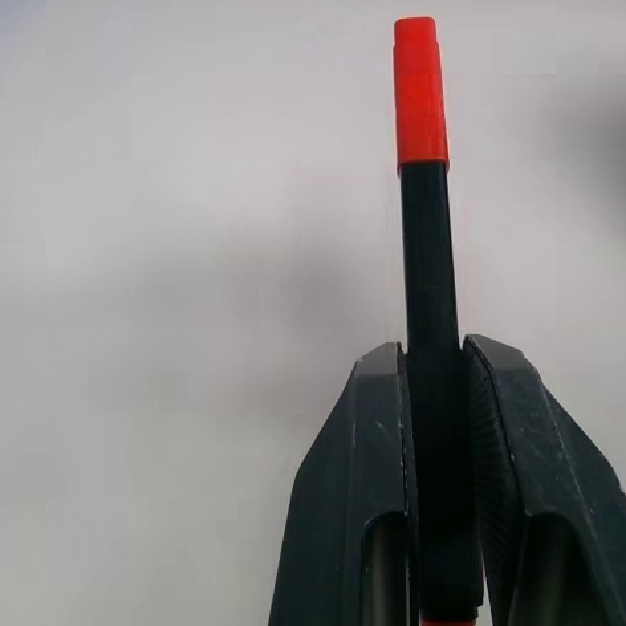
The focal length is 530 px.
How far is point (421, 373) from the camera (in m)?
0.091
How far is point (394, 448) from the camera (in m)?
0.065
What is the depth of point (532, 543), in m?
0.061
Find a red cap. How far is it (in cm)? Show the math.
Location: (415, 90)
Endpoints: (394, 92), (443, 90)
Span in pixels = sqrt((443 - 394)^2 + (92 - 90)^2) = 49 px
Actual span ≈ 1.1 cm
Depth = focal length * actual span / span in pixels = 530 * 1.1 / 49 = 11.9 cm
